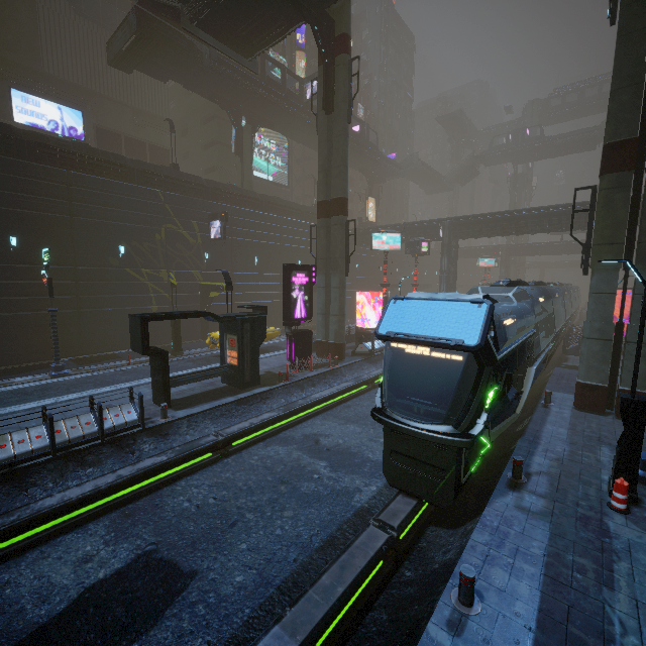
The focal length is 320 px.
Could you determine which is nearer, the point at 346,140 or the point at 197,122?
the point at 346,140

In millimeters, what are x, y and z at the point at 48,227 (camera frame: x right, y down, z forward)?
(-16969, -5906, 20000)

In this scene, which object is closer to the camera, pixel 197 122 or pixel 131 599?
pixel 131 599

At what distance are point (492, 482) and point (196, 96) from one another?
178 feet

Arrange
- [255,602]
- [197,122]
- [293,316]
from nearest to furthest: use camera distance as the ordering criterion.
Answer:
[255,602], [293,316], [197,122]

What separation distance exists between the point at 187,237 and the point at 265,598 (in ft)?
84.5

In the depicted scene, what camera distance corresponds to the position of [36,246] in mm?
19672

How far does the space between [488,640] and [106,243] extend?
26855 millimetres

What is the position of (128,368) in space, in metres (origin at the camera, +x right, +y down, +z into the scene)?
(-11.23, 2.65, 18.67)

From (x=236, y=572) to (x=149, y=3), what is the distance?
31.4 meters

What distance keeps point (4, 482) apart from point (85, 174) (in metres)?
20.1

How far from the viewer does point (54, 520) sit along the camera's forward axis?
7.99 metres

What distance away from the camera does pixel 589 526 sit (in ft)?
22.5

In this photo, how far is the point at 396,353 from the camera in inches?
345

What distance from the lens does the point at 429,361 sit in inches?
362

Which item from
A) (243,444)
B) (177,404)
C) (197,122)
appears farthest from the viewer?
(197,122)

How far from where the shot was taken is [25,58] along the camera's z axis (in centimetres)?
2922

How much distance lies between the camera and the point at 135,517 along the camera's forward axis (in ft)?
27.8

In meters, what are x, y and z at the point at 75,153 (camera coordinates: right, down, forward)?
(-16.16, -11.02, 21.06)

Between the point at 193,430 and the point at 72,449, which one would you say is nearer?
the point at 72,449

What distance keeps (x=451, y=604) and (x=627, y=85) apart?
1669cm

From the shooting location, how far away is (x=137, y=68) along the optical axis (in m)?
27.8

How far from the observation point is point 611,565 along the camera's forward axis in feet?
19.3
